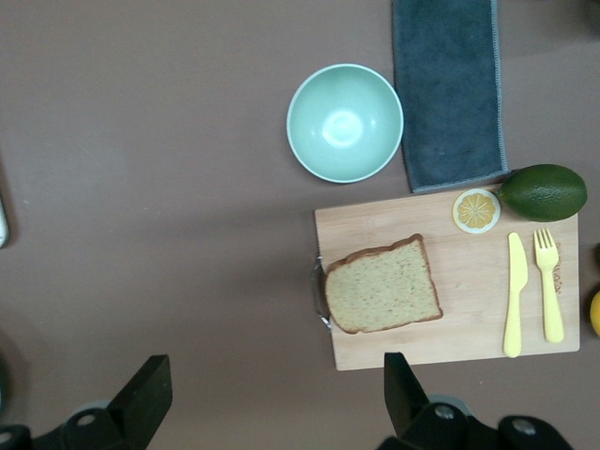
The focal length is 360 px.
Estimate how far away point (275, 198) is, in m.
0.49
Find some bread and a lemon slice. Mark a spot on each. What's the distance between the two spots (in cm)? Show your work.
Bread: at (380, 290), depth ≈ 47.7 cm
Lemon slice: at (475, 210), depth ≈ 45.8 cm
Gap across the image ≈ 15.7 cm
Depth gap = 47.7 - 45.8 = 1.9 cm
Distance = sqrt(gap across the image^2 + depth gap^2) = sqrt(15.7^2 + 1.9^2) = 15.8 cm
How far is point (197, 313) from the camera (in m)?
0.54
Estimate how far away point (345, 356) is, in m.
0.52
